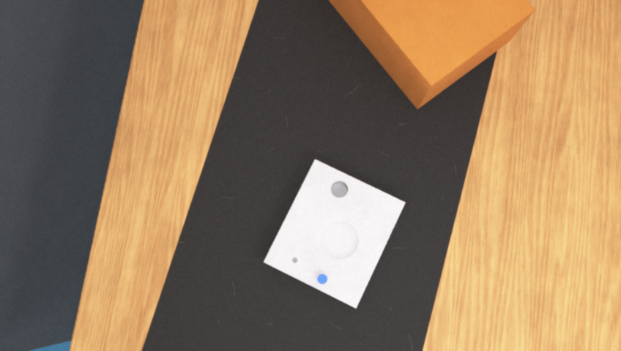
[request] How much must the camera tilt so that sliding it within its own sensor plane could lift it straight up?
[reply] 80°.
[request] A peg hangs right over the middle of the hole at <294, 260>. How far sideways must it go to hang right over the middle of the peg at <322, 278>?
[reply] 41 millimeters.
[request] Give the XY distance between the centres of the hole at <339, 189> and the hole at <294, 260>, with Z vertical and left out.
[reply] 106 millimeters.
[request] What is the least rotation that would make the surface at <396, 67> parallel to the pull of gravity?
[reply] 0°.
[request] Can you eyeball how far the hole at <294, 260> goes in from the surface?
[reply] 9 millimeters.
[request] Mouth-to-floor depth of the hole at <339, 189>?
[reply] 21 millimeters.
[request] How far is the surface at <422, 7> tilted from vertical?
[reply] 90°.
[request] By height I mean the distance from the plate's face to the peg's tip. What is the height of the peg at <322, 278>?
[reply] 9 millimeters.
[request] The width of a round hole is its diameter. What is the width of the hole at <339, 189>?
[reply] 22 millimeters.
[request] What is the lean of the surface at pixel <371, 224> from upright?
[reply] 90°.
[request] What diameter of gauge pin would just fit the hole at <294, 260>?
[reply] 7 millimeters.
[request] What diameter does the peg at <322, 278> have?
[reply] 13 millimeters.
